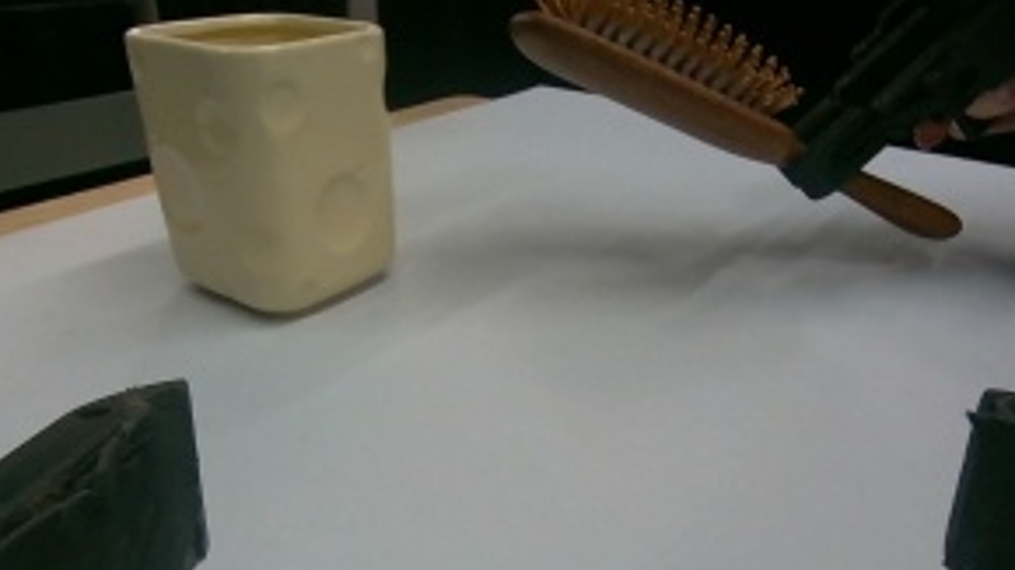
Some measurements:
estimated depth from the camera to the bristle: 33.5 cm
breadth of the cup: 9.7 cm
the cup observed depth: 27.3 cm
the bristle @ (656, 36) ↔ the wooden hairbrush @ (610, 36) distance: 2.2 cm
